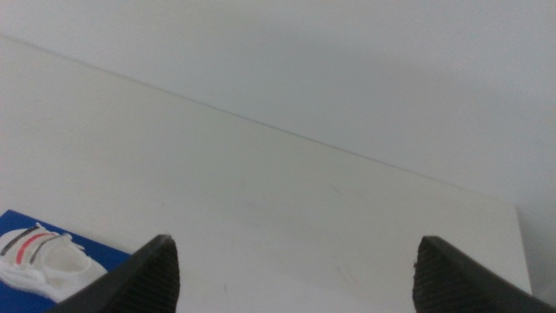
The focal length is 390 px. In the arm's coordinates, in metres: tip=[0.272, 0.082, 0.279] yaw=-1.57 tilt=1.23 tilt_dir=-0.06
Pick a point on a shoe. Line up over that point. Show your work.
Shoe: at (43, 260)
Where the gripper would land: below the image
Offset right in the image ≈ -0.182 m
Offset up in the image ≈ 0.141 m
Image right, in the arm's axes = (cos(yaw), sin(yaw)) = (cos(-1.57), sin(-1.57)) = (0.001, -1.000)
Image up, in the arm's axes = (-sin(yaw), cos(yaw)) = (1.000, 0.001)
Move = offset right × image right + offset up × image up = -0.182 × (0.001, -1.000) + 0.141 × (1.000, 0.001) = (0.141, 0.182) m
Goal = tip + move = (0.272, 0.082) + (0.141, 0.182) = (0.413, 0.264) m
Distance to move = √(0.141² + 0.182²) = 0.230 m
Lined up before the move (within 0.02 m)? 0.230 ≥ 0.02, so no
